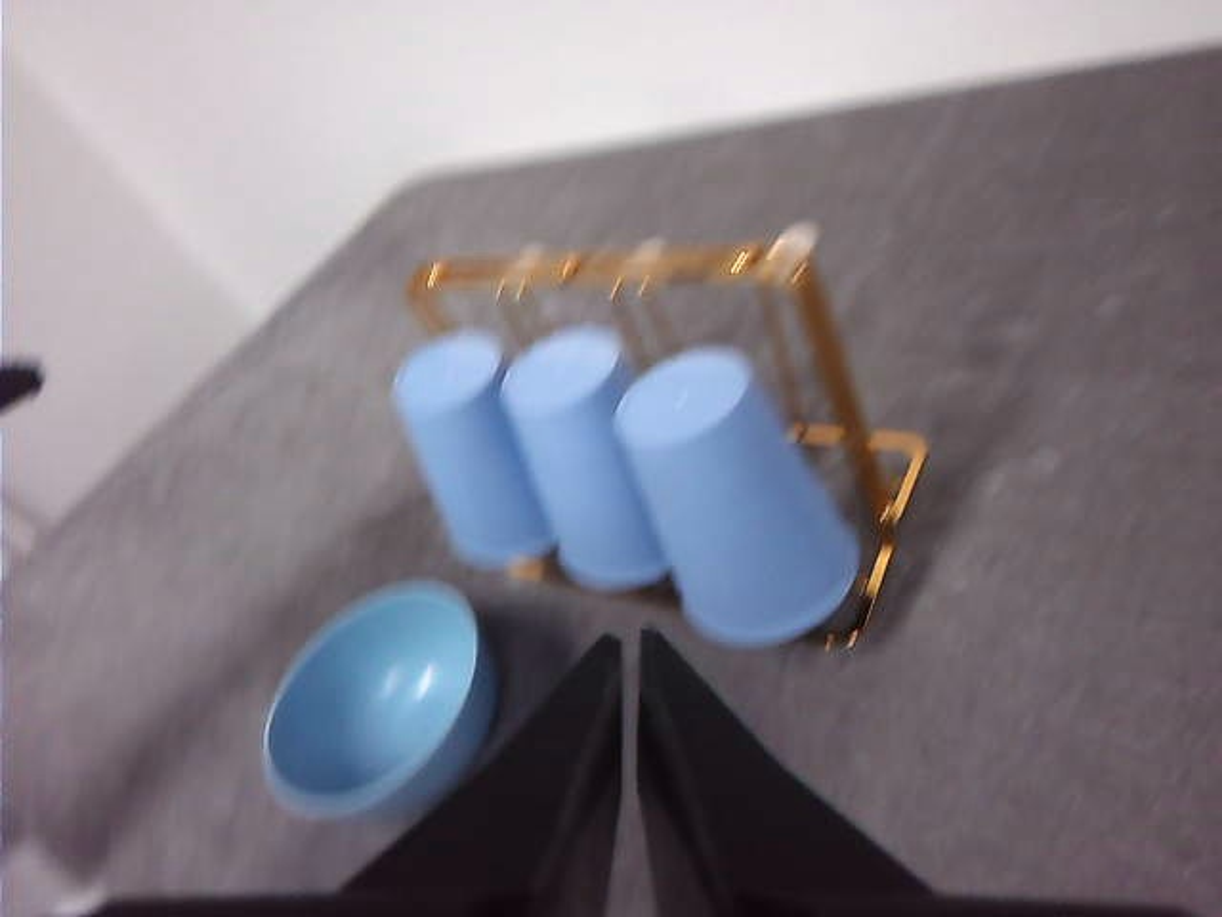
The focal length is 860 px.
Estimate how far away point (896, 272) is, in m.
0.566
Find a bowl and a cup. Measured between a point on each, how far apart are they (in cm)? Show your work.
Bowl: at (379, 717), depth ≈ 46.8 cm
Cup: at (760, 549), depth ≈ 34.0 cm
Gap across the image ≈ 21.5 cm
Depth gap = 46.8 - 34.0 = 12.8 cm
Distance = √(gap across the image² + depth gap²) = √(21.5² + 12.8²) = 25.0 cm
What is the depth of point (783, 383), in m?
0.536
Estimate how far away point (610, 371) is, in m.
0.369
